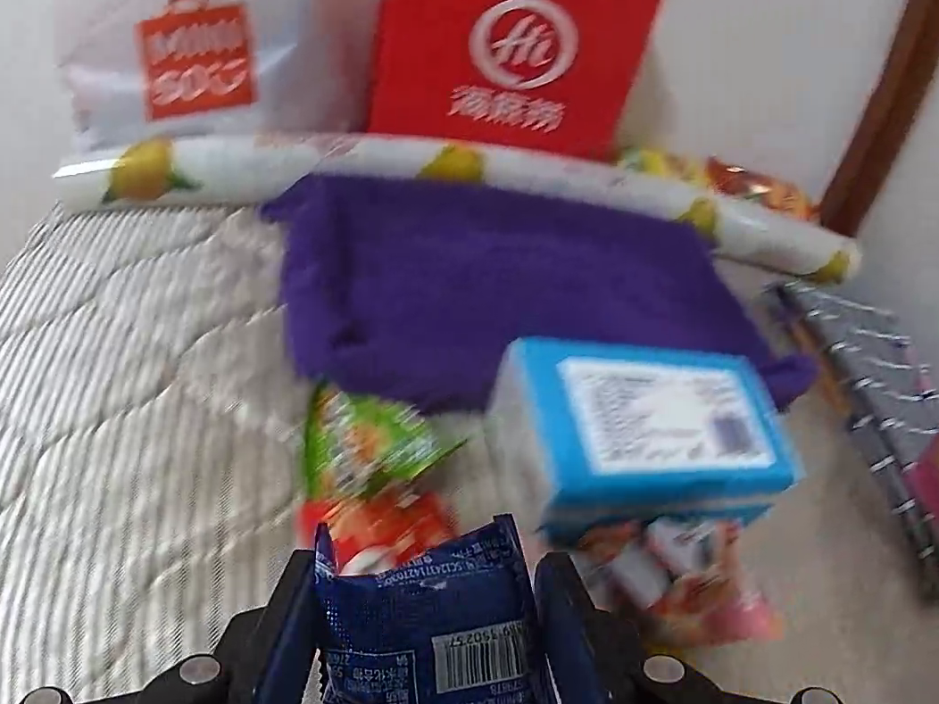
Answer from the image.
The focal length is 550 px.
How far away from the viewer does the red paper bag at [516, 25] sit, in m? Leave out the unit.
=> 0.348
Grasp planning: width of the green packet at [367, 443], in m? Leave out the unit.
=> 0.042
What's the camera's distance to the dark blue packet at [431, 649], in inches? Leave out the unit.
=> 4.0
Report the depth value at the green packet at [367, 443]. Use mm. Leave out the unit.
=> 229
